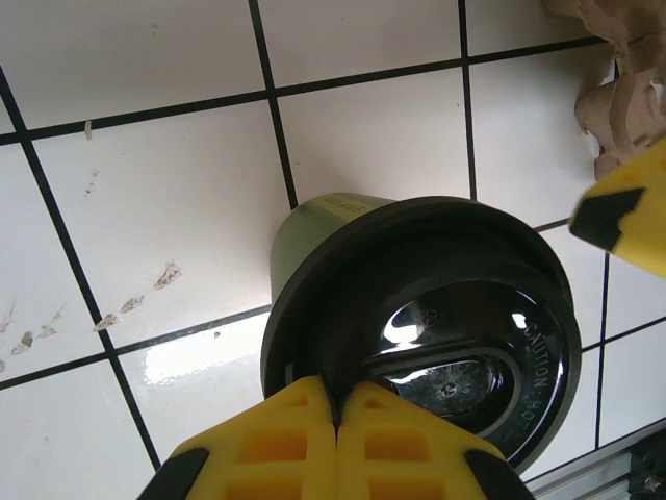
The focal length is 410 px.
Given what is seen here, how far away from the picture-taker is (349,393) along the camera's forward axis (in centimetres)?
8.5

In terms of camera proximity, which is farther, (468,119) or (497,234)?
(468,119)

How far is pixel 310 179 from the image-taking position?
0.20 metres

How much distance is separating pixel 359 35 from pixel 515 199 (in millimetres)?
126

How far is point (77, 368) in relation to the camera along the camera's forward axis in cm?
18.9

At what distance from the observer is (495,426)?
108 millimetres

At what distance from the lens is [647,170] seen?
4.76 inches

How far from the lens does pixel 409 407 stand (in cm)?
7.8

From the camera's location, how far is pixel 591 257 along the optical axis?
10.49 inches

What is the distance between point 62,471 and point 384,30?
0.26 metres

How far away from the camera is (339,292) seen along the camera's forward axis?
9.2 cm

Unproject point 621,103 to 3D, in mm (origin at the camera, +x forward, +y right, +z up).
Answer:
(188, 134, 68)

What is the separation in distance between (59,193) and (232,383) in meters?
0.12

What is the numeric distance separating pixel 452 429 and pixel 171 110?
6.38 inches

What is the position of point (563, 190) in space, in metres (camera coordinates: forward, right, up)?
(0.246, 0.140, 0.037)

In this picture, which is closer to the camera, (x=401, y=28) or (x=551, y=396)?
(x=551, y=396)

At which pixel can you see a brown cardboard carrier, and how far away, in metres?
[622,61], 0.184 metres

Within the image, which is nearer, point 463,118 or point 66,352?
point 66,352
